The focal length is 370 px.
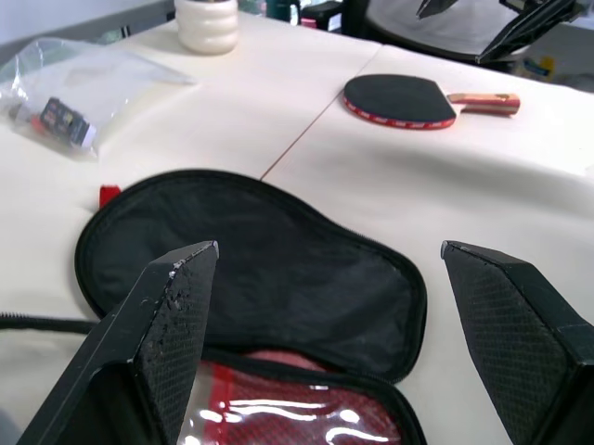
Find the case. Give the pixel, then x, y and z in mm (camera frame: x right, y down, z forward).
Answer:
(250,269), at (-36, 34, 286)

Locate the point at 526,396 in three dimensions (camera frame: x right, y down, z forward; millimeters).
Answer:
(43, 32, 67)

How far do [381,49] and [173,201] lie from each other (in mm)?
602

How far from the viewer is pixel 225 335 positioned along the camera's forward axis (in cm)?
24.4

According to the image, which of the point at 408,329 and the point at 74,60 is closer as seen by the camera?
the point at 408,329

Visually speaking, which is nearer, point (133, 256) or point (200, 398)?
point (200, 398)

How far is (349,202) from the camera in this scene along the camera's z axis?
1.170ft

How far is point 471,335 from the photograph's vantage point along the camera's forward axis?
88mm

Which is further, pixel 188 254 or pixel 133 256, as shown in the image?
pixel 133 256

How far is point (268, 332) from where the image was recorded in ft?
0.820

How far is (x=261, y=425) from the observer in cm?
20.8

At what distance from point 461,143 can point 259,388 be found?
1.297 feet

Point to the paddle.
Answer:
[400,99]

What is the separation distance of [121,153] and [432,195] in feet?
1.082

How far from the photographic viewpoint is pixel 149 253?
286 millimetres

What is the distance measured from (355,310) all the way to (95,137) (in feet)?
1.032

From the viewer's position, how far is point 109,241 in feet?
0.951

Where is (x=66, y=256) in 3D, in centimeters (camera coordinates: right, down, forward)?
(-18.1, 2.4, 28.5)

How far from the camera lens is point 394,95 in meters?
0.529
